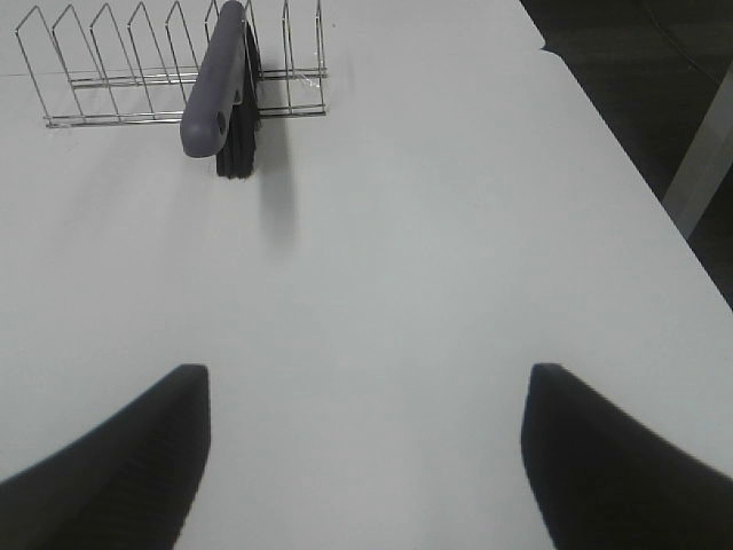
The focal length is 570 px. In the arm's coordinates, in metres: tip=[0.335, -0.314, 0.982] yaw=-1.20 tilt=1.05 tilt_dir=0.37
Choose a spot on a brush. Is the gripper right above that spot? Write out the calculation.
Brush: pixel (218, 86)
Spot straight below the gripper: below the picture
Gap right in the picture ≈ -0.106 m
Gap up in the picture ≈ 0.327 m
Picture right, in the arm's axes = (cos(yaw), sin(yaw)) = (cos(-1.20), sin(-1.20)) = (0.362, -0.932)
Picture up, in the arm's axes = (-sin(yaw), cos(yaw)) = (0.932, 0.362)
Move = gap right × picture right + gap up × picture up = -0.106 × (0.362, -0.932) + 0.327 × (0.932, 0.362) = (0.266, 0.217) m
New position = tip + move = (0.335, -0.314) + (0.266, 0.217) = (0.601, -0.097) m
Length of the move = √(0.266² + 0.217²) = 0.343 m
Lined up (within 0.02 m)? 0.343 ≥ 0.02, so no
